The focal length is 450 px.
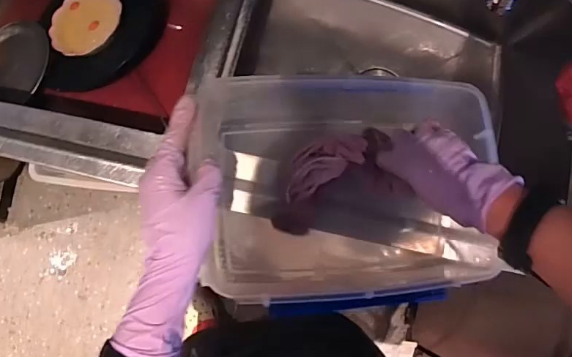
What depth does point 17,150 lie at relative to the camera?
47.3 cm

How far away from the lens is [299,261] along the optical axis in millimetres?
1081

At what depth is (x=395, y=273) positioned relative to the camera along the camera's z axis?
3.131 ft

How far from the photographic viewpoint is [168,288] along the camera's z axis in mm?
342

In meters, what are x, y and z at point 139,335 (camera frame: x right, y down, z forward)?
(-0.114, 0.121, 0.322)

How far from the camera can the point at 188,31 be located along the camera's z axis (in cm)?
74.5

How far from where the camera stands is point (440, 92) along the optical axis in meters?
0.462

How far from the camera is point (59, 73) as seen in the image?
2.320 feet

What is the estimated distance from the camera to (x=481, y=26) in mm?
812

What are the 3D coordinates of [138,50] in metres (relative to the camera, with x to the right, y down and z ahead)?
(-0.248, -0.218, 0.715)

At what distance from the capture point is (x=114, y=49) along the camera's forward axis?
2.293 feet

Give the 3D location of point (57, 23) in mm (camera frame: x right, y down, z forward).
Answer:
(-410, -284, 705)
